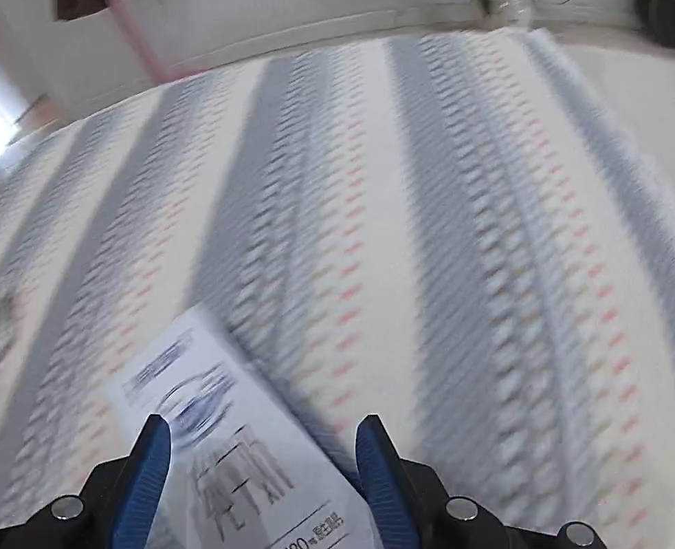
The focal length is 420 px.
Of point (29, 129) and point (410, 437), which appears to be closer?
point (410, 437)

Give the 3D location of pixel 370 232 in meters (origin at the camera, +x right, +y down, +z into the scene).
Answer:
(0.019, -0.023, 0.234)

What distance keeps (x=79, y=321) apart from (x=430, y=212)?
232 millimetres

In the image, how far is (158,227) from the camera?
281mm

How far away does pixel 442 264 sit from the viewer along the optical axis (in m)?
0.212

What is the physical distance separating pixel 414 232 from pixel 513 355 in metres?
0.086

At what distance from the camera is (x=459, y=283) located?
0.203 meters

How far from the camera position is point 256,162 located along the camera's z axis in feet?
0.979

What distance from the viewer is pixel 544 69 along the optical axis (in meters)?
0.315

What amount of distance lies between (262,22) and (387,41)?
1.290 meters

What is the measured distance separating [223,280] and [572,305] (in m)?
0.187

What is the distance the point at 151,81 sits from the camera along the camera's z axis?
1.588 metres

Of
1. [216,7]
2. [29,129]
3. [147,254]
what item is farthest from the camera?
[29,129]

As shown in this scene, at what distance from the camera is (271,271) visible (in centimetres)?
23.1

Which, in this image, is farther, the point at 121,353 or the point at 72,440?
the point at 121,353

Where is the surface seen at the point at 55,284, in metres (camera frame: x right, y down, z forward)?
(-0.214, 0.002, 0.273)

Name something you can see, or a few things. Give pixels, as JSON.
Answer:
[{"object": "box", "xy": [262, 497]}]

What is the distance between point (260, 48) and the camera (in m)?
1.479
